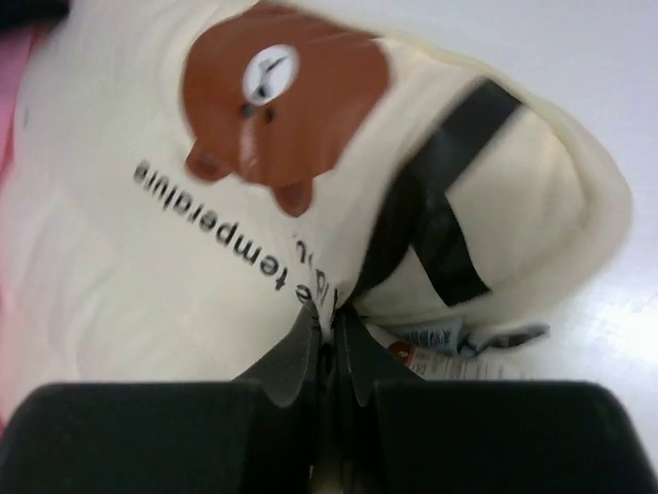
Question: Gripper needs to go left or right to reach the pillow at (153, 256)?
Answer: Left.

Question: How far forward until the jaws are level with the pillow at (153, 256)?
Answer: ~3.5 in.

